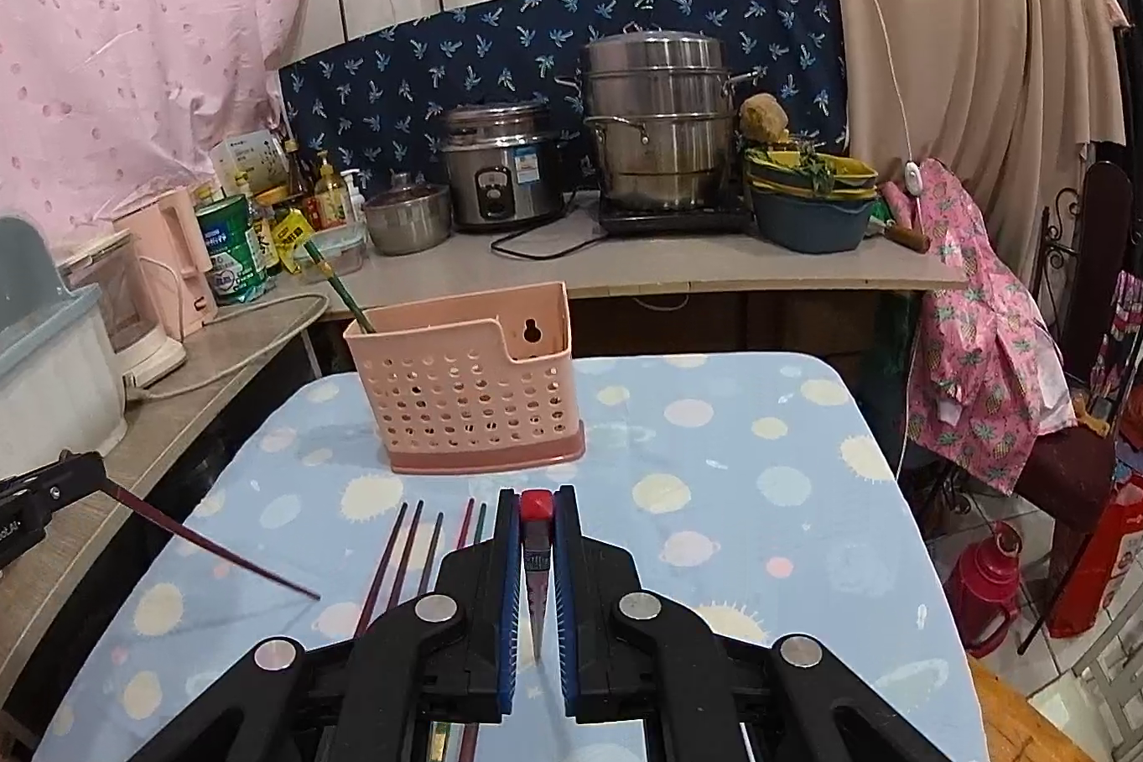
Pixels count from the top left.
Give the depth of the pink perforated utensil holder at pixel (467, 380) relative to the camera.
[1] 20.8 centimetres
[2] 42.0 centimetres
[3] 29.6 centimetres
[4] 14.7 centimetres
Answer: [2]
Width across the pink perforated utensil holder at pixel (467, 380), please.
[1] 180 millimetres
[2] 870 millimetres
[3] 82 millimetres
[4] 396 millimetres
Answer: [1]
